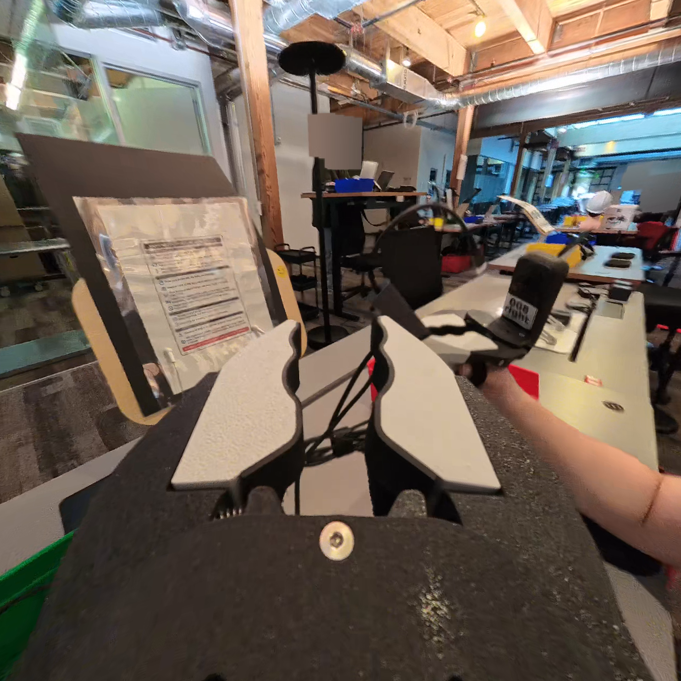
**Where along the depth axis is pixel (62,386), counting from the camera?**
202 centimetres.

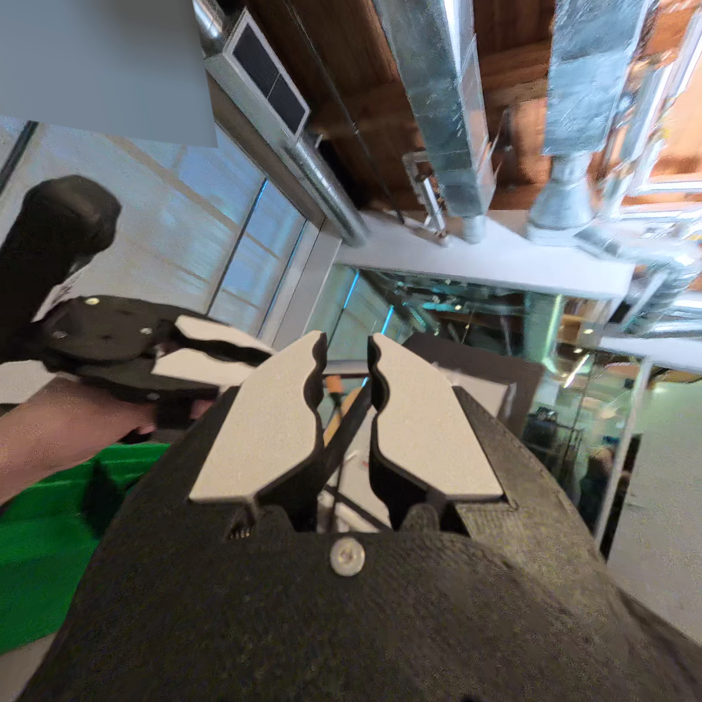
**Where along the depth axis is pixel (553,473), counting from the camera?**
455 centimetres.

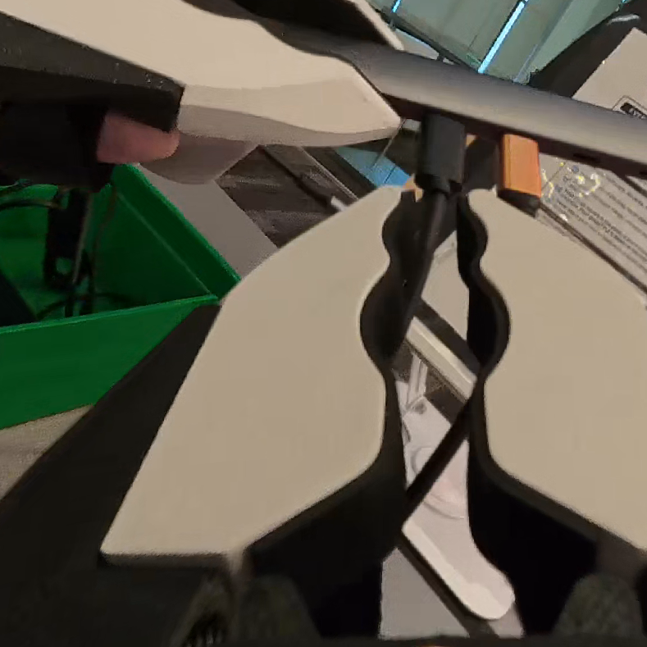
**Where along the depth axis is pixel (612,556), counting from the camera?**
6 centimetres.

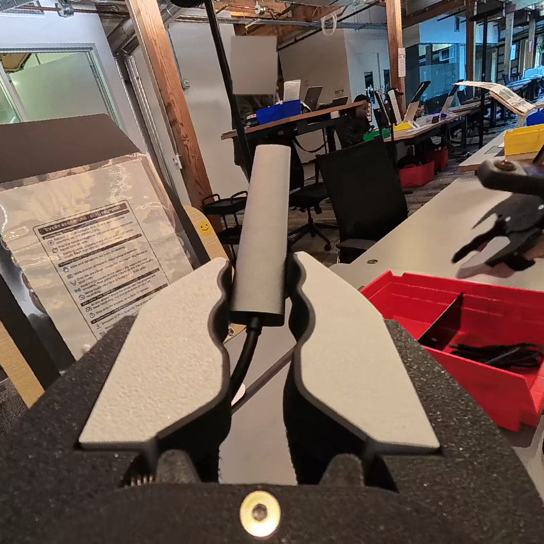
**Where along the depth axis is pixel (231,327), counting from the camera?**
53 centimetres.

